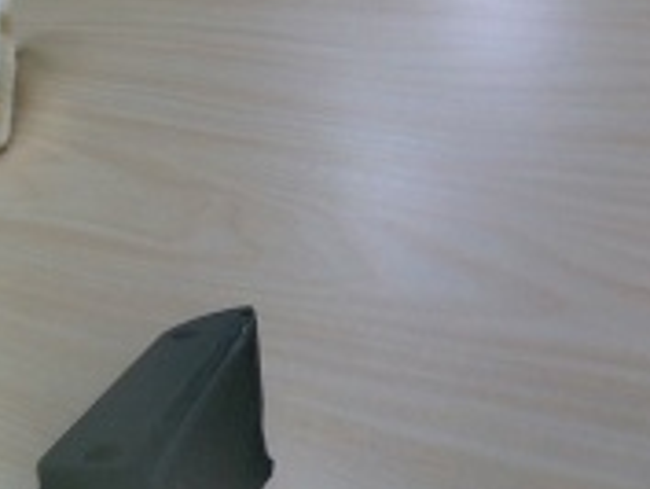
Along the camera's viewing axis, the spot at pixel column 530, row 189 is 24.1 centimetres out.
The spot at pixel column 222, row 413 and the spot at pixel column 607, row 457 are 10.5 centimetres apart.
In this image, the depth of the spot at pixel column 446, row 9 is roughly 36.2 centimetres.
